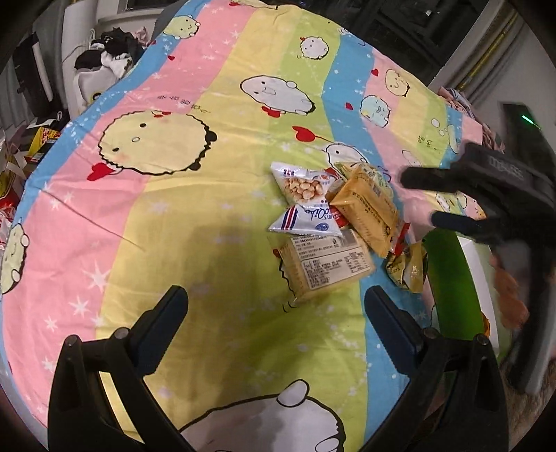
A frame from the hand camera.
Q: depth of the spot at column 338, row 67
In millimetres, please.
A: approx. 423 millimetres
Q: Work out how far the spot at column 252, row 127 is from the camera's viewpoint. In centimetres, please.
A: approx. 28.5 centimetres
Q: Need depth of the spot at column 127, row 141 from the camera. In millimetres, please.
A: approx. 189 millimetres
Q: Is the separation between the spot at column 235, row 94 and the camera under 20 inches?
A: yep
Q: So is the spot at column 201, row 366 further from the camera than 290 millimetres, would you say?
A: nope
